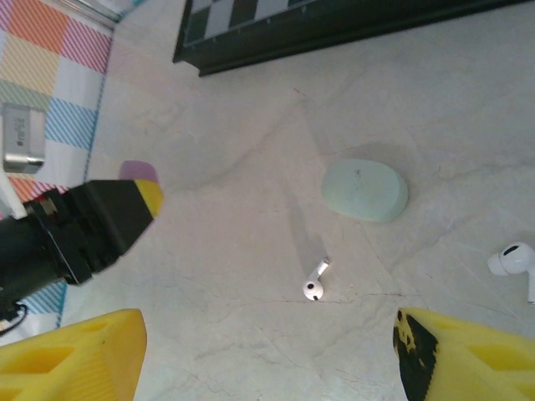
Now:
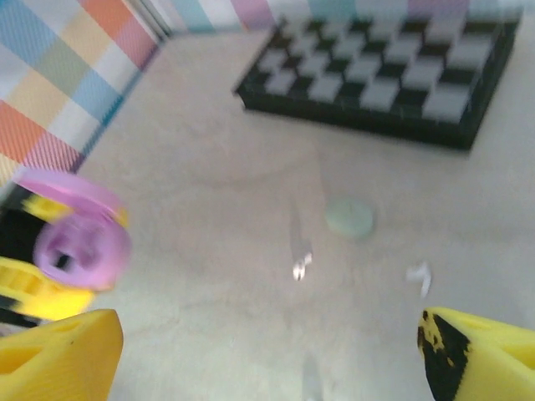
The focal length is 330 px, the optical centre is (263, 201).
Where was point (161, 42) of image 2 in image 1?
[114, 32]
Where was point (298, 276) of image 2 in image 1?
[314, 299]
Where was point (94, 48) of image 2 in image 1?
[44, 72]
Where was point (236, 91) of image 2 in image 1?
[175, 55]
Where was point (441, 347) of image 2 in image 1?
on the gripper
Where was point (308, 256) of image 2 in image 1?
[322, 263]
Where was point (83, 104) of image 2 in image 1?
[61, 138]
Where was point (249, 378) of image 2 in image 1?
out of view
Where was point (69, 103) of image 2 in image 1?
[46, 143]
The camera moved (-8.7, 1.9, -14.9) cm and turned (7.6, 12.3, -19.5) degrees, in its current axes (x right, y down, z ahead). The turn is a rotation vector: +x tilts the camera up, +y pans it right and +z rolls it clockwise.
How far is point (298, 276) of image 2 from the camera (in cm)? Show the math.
Match in image 1: (314, 299)
Lens distortion: small
With the camera's turn undone = (314, 299) rotated by (-7.6, -12.3, 19.5) degrees = (200, 348)
Shift in x = 200 - 298 = -98 px
Pixels from centre = 200 - 263 = -63 px
Depth = (focal length · move right - pixels from centre · move ahead) / shift = (330 · (-8.7) - (-63) · (-14.9)) / (-98) = (-2871 - 938.7) / (-98) = -3809.7 / (-98) = 38.9 cm
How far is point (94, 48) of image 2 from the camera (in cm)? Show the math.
Match in image 1: (44, 72)
Lens distortion: small
With the camera's turn undone = (44, 72) rotated by (-7.6, -12.3, 19.5) degrees = (3, 19)
Shift in x = 3 - 94 = -91 px
Pixels from centre = 3 - 263 = -260 px
Depth = (focal length · move right - pixels from centre · move ahead) / shift = (330 · (-8.7) - (-260) · (-14.9)) / (-91) = (-2871 - 3874) / (-91) = -6745 / (-91) = 74.1 cm
